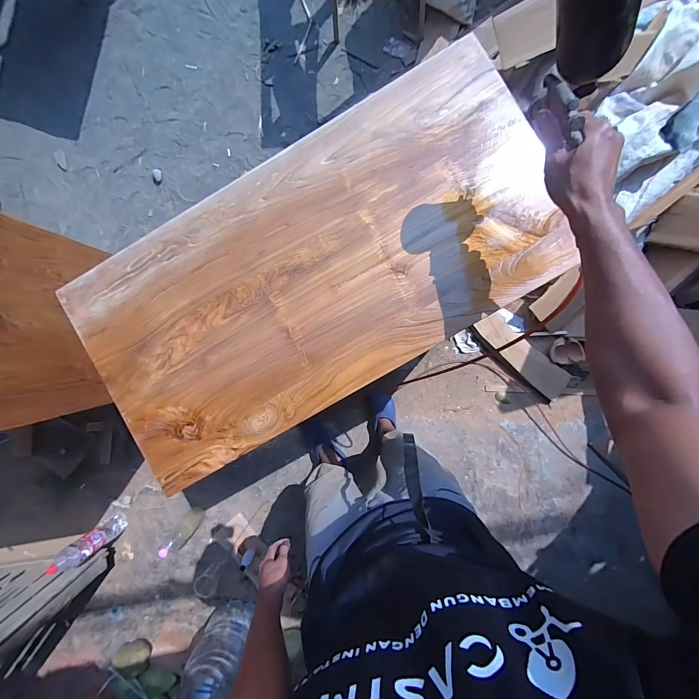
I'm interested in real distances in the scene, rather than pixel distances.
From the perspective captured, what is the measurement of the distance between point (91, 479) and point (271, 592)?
53.85 inches

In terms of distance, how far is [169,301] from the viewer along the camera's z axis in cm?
63.5

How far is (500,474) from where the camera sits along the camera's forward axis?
1.34 meters

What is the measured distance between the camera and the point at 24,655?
1435mm

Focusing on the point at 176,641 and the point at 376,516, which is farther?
the point at 176,641

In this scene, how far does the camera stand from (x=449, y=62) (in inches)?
23.58

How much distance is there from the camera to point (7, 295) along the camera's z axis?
683 millimetres

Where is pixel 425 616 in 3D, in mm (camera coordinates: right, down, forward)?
(64, 224, 260)

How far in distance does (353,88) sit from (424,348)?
1412 mm

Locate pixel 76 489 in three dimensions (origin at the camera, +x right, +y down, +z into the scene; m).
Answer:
(-1.293, 0.664, 1.467)

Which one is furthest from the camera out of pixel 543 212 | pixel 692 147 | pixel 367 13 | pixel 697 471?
pixel 367 13

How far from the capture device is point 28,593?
1.14 m

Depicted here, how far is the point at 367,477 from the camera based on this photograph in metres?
1.34

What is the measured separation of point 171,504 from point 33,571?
589mm

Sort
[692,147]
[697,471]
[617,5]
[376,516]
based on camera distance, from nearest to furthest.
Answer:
[697,471] < [617,5] < [376,516] < [692,147]

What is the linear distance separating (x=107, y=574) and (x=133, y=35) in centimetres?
245.0

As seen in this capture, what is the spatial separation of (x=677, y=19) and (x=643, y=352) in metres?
1.40

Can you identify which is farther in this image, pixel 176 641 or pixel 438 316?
pixel 176 641

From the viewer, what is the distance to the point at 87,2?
53.46 inches

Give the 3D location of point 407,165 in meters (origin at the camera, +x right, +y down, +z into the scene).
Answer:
(0.114, -0.361, 0.608)

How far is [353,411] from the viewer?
4.667 feet

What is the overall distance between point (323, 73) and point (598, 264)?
159.6 cm

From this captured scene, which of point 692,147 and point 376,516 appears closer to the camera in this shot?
point 376,516
